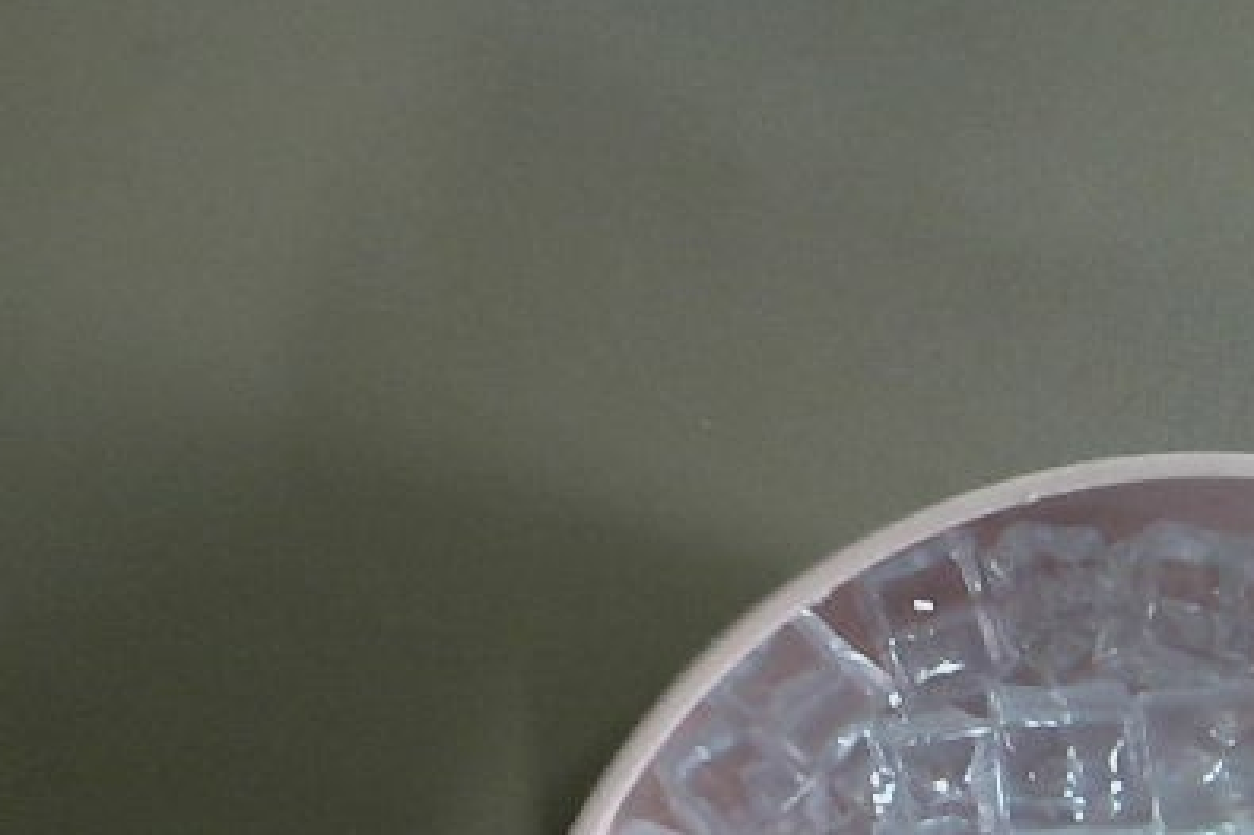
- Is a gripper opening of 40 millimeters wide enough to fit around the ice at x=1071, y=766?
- Yes.
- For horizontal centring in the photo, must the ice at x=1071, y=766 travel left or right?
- Left.
